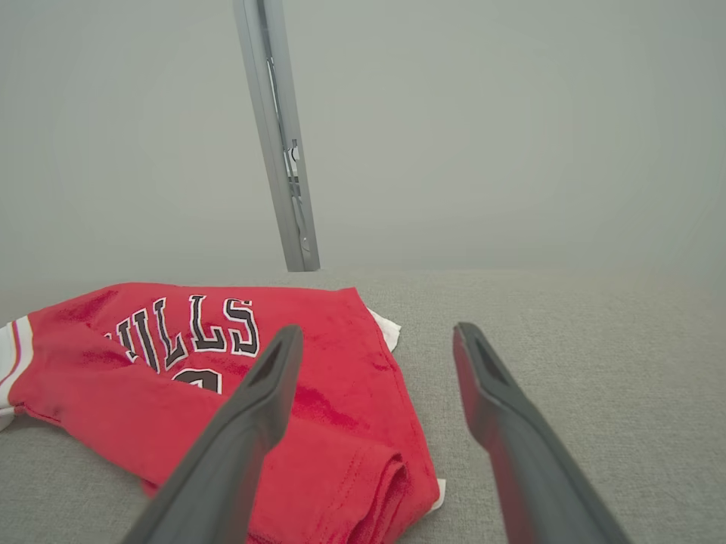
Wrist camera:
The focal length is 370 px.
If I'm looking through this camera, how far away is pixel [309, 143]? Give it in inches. 27.6 inches
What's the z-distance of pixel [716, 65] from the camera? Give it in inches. 21.9 inches
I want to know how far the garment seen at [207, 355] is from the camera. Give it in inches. 10.7 inches
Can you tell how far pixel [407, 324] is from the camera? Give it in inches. 13.3 inches
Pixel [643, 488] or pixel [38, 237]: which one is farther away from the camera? pixel [38, 237]
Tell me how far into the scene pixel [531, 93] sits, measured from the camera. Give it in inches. 24.2 inches
